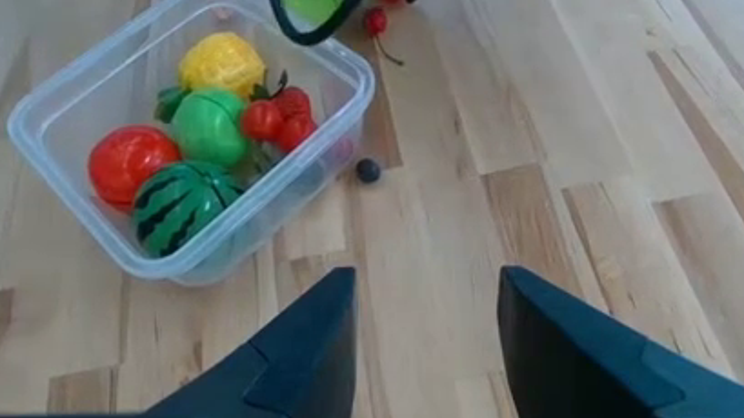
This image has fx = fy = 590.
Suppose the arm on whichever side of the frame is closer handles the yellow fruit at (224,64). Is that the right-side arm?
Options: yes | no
no
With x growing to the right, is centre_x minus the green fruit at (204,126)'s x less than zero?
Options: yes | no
no
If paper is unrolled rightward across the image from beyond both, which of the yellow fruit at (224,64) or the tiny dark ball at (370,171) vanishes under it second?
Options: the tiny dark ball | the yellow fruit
the tiny dark ball
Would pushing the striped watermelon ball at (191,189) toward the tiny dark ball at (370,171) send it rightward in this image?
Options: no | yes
yes
